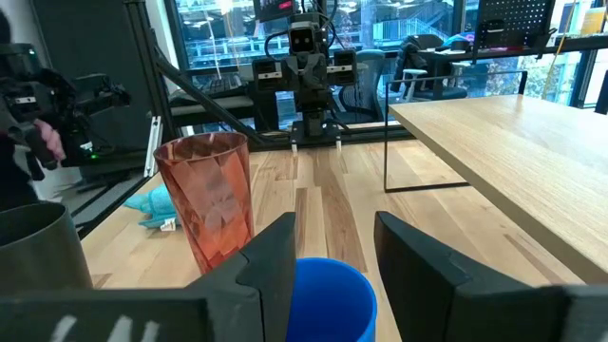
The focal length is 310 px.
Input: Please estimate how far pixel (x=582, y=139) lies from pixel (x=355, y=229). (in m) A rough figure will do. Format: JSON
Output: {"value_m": 0.26}
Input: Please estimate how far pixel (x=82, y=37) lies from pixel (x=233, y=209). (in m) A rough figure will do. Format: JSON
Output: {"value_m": 3.32}
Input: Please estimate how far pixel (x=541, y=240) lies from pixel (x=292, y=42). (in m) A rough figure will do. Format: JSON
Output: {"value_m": 0.48}
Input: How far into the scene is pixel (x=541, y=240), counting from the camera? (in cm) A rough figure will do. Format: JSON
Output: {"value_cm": 16}
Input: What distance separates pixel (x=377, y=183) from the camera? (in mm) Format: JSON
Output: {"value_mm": 551}
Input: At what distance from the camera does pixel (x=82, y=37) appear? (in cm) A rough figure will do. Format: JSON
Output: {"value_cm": 270}
